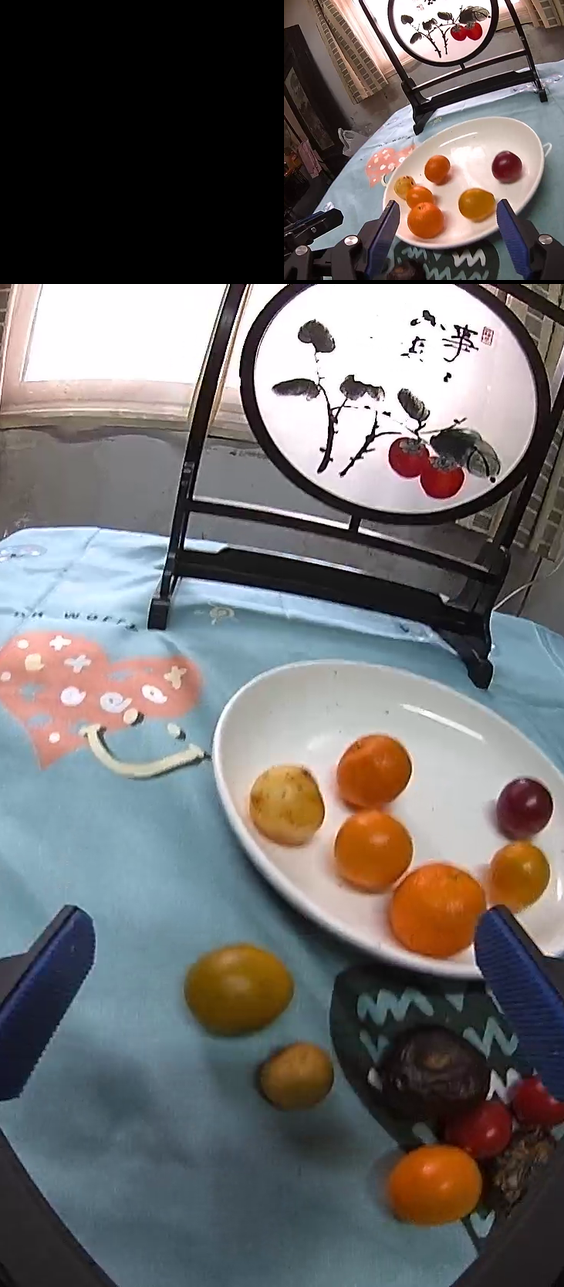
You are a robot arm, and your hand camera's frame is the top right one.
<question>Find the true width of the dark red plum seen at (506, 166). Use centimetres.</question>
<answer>Approx. 4.0cm</answer>
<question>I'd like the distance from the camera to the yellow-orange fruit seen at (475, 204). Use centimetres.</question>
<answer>Approx. 19.8cm</answer>
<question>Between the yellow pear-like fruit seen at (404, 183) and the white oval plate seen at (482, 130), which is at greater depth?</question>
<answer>The white oval plate</answer>
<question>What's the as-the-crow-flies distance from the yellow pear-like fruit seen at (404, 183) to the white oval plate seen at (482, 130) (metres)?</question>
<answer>Approx. 0.172m</answer>
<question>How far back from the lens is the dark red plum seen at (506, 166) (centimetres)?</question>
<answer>Approx. 22.4cm</answer>
